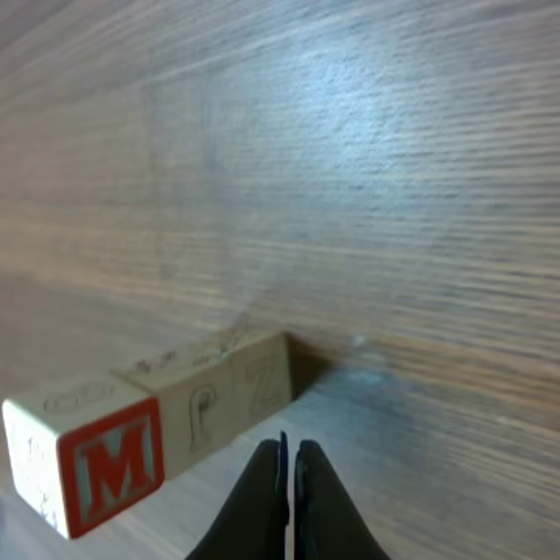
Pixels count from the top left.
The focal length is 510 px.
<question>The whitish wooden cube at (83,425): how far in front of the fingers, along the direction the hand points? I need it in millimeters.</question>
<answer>27 mm</answer>
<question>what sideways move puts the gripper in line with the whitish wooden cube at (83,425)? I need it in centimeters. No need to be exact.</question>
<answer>5 cm left</answer>
